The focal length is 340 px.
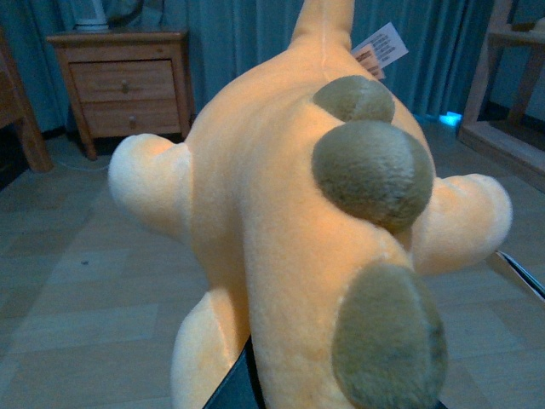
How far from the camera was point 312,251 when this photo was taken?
0.060 m

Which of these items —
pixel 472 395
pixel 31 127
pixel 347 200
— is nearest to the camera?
pixel 347 200

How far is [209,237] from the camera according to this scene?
12.1 cm

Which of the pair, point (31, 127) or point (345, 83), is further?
point (31, 127)

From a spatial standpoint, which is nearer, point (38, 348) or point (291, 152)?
point (291, 152)

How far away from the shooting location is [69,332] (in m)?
0.715

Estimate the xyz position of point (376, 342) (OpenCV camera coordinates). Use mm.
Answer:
(15, 19, 49)

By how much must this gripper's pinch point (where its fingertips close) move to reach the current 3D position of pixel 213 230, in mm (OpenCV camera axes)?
(-28, -15, 18)

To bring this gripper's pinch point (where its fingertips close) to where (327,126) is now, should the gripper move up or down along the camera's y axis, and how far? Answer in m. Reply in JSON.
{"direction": "up", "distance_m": 0.039}

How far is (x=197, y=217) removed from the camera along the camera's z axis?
0.126 m

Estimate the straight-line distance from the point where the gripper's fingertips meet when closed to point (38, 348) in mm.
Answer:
794

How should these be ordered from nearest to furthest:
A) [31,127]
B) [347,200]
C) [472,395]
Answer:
[347,200]
[472,395]
[31,127]

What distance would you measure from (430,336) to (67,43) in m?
1.514

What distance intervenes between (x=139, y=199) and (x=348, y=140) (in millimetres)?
99

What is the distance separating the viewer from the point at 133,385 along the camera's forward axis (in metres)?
0.614

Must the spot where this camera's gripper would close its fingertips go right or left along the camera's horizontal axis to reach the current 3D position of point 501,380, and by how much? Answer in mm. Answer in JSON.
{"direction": "right", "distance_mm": 415}

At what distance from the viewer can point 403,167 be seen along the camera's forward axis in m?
0.056

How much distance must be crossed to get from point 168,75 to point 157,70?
0.134ft

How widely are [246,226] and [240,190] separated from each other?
1.5 cm

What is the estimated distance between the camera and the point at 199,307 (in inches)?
4.91

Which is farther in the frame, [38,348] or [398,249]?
[38,348]

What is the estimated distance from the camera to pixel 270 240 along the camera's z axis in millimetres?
66

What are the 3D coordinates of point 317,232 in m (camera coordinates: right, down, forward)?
(0.008, 0.004, 0.061)

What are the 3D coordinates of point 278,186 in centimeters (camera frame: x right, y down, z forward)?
(0.1, -0.4, 6.9)

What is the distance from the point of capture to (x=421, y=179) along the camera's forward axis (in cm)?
5.6

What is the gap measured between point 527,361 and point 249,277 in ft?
2.676

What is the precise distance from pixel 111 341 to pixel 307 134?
77.3 centimetres
